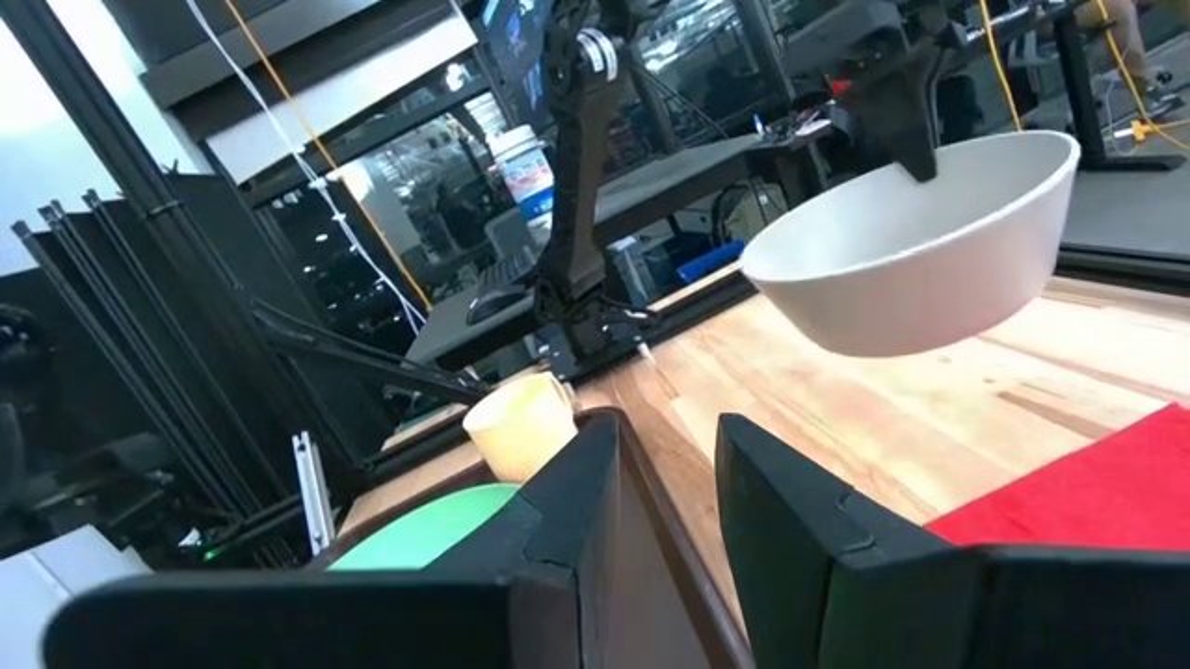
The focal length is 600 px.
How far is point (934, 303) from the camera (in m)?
0.27
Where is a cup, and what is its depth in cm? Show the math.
Pixel: (517, 424)
Edge pixels: (483, 456), (567, 392)
Span in the image = sqrt((567 - 483)^2 + (456 - 392)^2) = 106 px
Actual span: about 9.6 cm
Distance from the camera = focal length * actual span / span in the image = 600 * 9.6 / 106 = 54.3 cm
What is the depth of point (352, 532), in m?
0.69
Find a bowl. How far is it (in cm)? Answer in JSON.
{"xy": [902, 261], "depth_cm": 26.0}
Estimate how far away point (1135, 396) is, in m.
0.34
